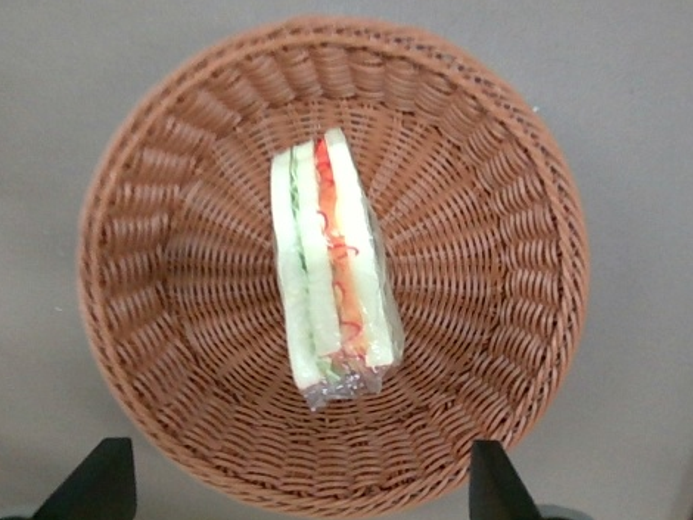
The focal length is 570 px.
<question>I need the approach-axis distance from the fingertips to the sandwich. (Unit: mm) Digits only.</question>
<answer>123</answer>
<question>I need the approach-axis distance from the fingertips to the basket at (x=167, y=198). (Unit: mm) Digits only.</question>
<answer>207</answer>
<question>vertical gripper-frame offset to the basket? (Unit: mm) Digits only. Count down as positive.</question>
<answer>-61</answer>
<question>The sandwich, left or right of the fingertips, and how much? (Unit: mm) Digits only. Use signs: + is right.</question>
<answer>5</answer>
<question>Do we move right or left to line up with the basket?</question>
<answer>left</answer>
